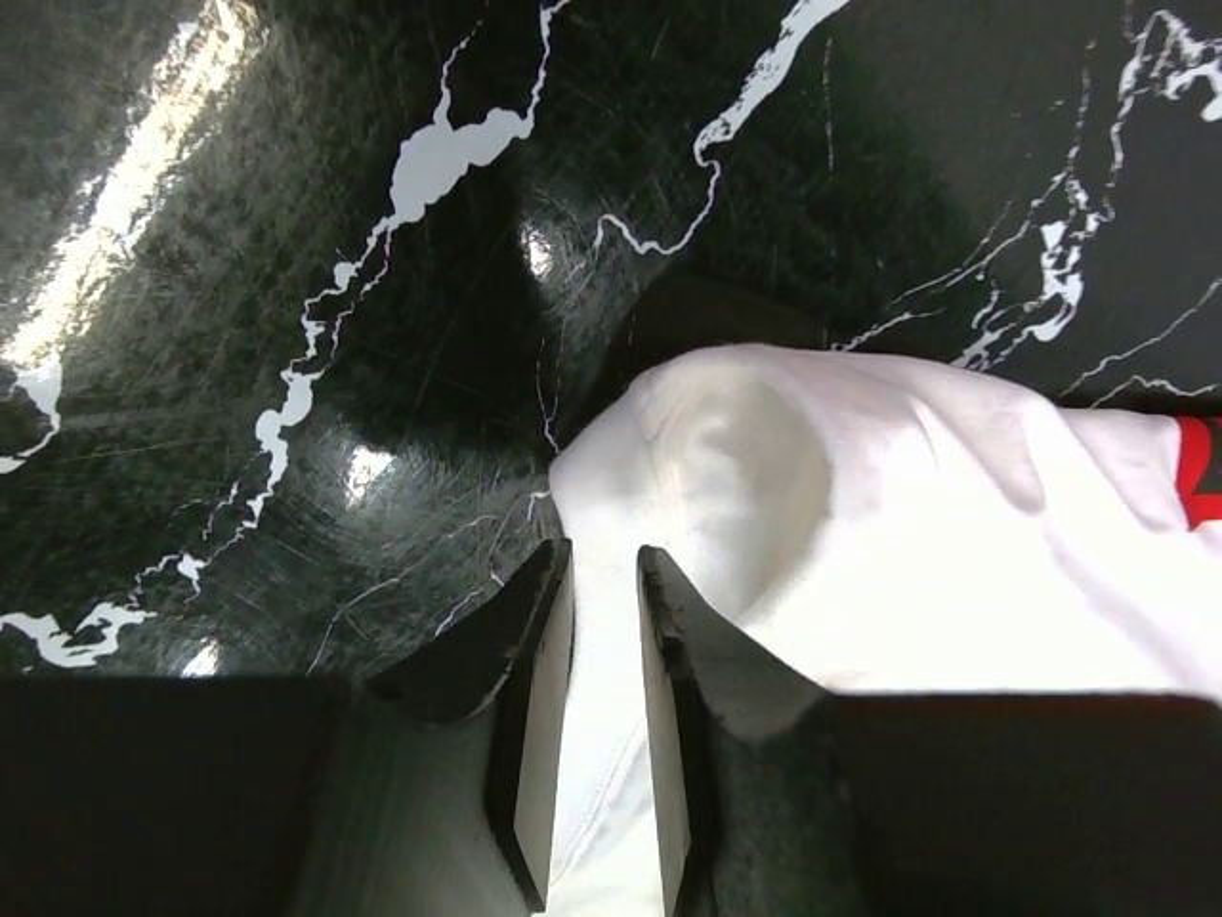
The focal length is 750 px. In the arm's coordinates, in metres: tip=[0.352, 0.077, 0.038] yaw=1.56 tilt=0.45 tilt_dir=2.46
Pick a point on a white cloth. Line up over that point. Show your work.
White cloth: at (913, 526)
Spot straight below the gripper: (582, 517)
Error right in the picture ≈ 0.058 m
Error up in the picture ≈ 0.010 m
Picture right, in the arm's axes = (cos(yaw), sin(yaw)) = (cos(1.56), sin(1.56)) = (0.011, 1.000)
Picture up, in the arm's axes = (-sin(yaw), cos(yaw)) = (-1.000, 0.011)
Move = error right × picture right + error up × picture up = 0.058 × (0.011, 1.000) + 0.010 × (-1.000, 0.011) = (-0.009, 0.058) m
Target = tip + move = (0.352, 0.077) + (-0.009, 0.058) = (0.343, 0.135) m
Length of the move = √((-0.009)² + 0.058²) = 0.059 m
Lined up to begin with (within 0.02 m)? 0.059 ≥ 0.02, so no
